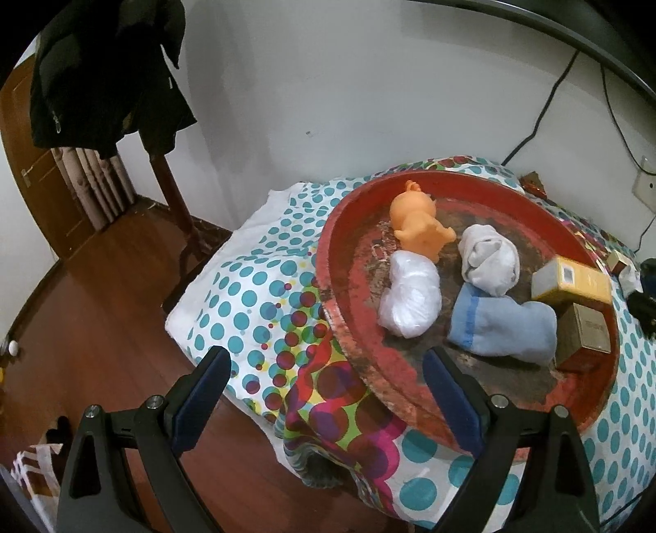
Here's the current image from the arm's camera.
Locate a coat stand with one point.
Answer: column 171, row 193
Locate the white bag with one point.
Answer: column 410, row 299
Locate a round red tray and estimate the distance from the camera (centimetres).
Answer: column 352, row 340, 14.1 centimeters
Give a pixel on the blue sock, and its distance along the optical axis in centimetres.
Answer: column 504, row 328, 14.4 centimeters
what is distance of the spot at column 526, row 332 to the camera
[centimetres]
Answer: 13.4 centimeters
